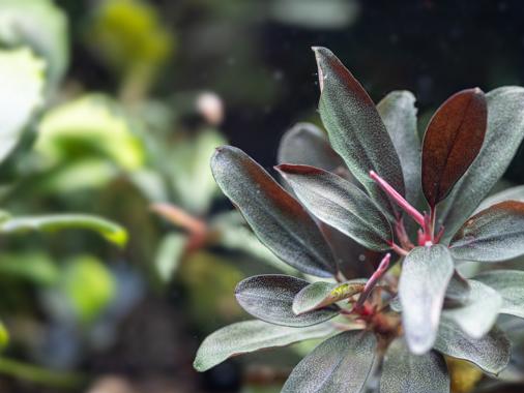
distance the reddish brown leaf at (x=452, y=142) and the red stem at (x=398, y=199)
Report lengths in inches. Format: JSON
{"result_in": 0.6}
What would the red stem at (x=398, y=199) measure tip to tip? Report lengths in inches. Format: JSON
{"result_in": 0.6}
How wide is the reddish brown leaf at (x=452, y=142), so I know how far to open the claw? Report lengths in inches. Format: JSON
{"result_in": 0.4}
